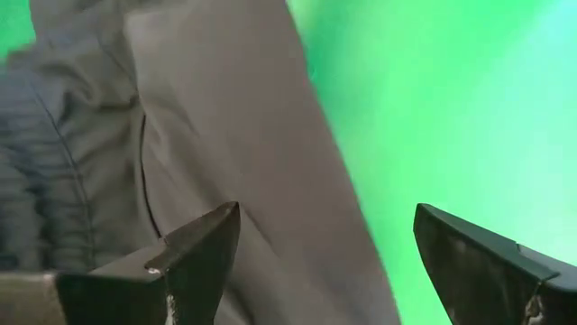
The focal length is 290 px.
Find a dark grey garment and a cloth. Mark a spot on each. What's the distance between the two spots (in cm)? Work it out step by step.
Dark grey garment: pixel (239, 145), depth ≈ 14.8 cm
Cloth: pixel (177, 112), depth ≈ 15.6 cm
Difference in the image plane ≈ 4.0 cm
Depth difference = 15.6 − 14.8 = 0.8 cm
Total distance = √(difference in the image plane² + depth difference²) = √(4.0² + 0.8²) = 4.1 cm
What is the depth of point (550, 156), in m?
0.187
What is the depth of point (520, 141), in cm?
18.9
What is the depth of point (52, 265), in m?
0.158
